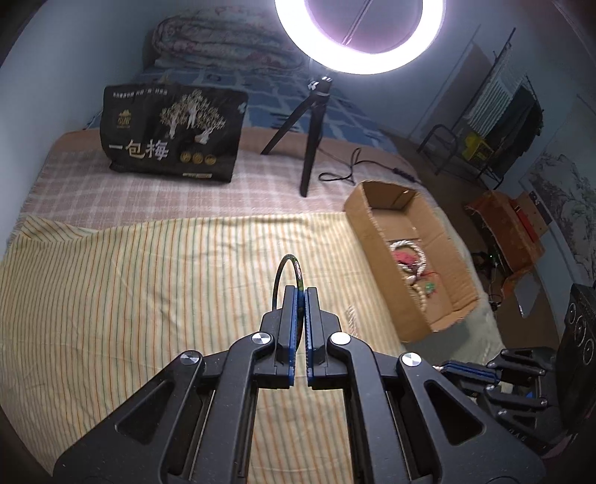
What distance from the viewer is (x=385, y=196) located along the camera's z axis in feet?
1.353

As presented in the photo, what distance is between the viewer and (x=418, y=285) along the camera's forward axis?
13.64 inches

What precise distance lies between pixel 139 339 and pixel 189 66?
1.037m

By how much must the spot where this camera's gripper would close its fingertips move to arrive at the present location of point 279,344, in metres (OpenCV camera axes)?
(-0.006, 0.004, -0.055)

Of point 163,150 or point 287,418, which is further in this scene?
point 163,150

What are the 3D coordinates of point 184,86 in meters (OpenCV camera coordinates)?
(-0.156, -0.202, 0.238)

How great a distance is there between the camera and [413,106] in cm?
168.2

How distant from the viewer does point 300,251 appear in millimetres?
318

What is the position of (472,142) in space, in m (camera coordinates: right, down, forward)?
(1.662, -0.886, 1.593)

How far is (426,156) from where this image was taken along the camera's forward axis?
185.7 cm

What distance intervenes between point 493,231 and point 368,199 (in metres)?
1.578

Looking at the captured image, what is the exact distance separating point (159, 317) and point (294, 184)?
307mm

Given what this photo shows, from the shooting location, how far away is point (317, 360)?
7.1 cm

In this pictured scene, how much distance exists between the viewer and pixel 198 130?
280mm

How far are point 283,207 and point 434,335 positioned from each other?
12.82 inches

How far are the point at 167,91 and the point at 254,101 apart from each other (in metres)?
0.458

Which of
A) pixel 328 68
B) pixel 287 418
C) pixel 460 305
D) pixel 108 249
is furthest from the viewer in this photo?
pixel 460 305

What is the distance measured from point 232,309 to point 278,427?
5.60 inches

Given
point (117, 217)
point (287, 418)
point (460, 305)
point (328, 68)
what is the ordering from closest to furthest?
point (287, 418), point (117, 217), point (328, 68), point (460, 305)

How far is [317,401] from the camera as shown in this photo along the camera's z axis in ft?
0.666

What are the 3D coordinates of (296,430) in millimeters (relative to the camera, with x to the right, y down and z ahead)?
(-2, 206, 177)

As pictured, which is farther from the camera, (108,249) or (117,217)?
(117,217)

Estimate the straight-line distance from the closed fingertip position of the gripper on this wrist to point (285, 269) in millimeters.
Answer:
164

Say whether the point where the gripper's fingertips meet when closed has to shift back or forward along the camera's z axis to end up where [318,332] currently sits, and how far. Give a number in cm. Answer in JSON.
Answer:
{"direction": "back", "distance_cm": 4.7}

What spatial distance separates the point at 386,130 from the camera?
188.7 cm

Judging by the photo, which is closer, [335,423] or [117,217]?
[335,423]

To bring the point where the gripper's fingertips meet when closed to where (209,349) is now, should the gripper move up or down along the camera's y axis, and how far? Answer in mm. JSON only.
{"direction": "down", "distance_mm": 84}
